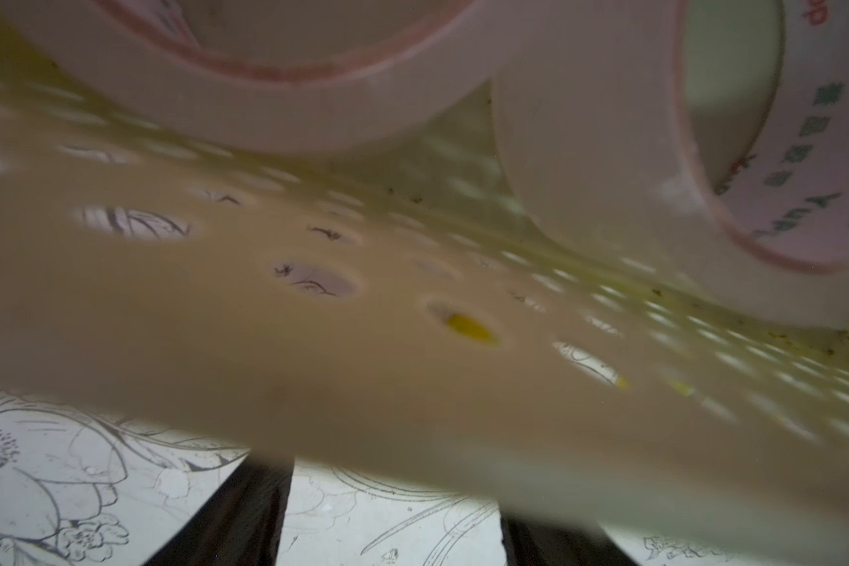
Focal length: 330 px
Question: you're the gripper. is the large tape roll @ <271, 48> less than 6 centimetres from your fingertips?
Answer: no

